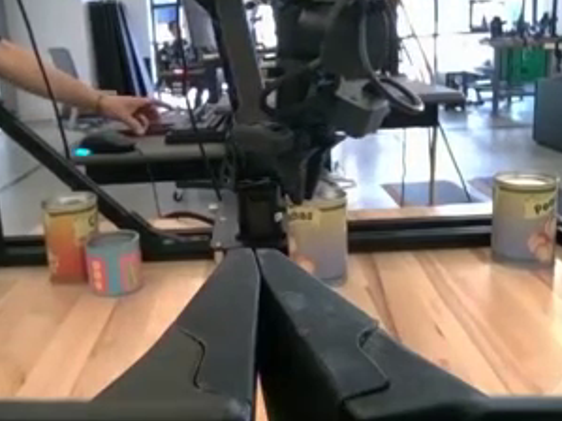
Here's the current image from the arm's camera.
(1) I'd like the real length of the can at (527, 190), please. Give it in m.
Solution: The overall length of the can at (527, 190) works out to 0.101 m.
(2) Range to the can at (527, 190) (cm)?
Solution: The can at (527, 190) is at a depth of 66.6 cm.
